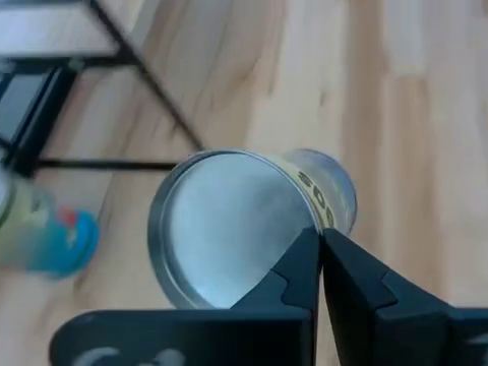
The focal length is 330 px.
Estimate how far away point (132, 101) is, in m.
0.364
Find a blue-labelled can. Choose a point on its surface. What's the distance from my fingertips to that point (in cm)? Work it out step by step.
Where the fingertips would meet: at (319, 244), depth ≈ 11.0 cm
Blue-labelled can: at (24, 234), depth ≈ 22.9 cm
Ahead = object depth − fingertip depth = 22.9 − 11.0 = 11.9 cm
Right of the fingertips ≈ -19.6 cm
Down from the fingertips ≈ 1.5 cm
Straight-line distance = √(ahead² + right² + down²) = √(11.9² + (-19.6)² + 1.5²) = 23.0 cm
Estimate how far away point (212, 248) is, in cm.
13.1
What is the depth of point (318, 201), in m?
0.115
